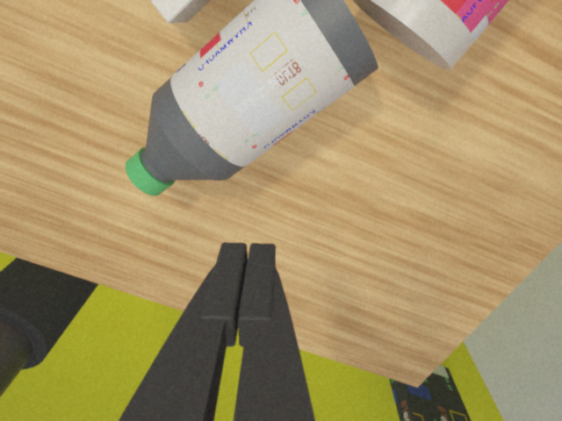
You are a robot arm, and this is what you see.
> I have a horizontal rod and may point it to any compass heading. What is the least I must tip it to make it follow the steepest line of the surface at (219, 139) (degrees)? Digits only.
12
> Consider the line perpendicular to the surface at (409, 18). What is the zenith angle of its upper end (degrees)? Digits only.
11
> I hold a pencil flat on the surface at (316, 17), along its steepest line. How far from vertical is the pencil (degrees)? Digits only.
74
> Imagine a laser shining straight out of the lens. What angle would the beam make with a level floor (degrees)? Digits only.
61
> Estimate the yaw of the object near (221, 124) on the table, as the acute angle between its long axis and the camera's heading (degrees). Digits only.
49
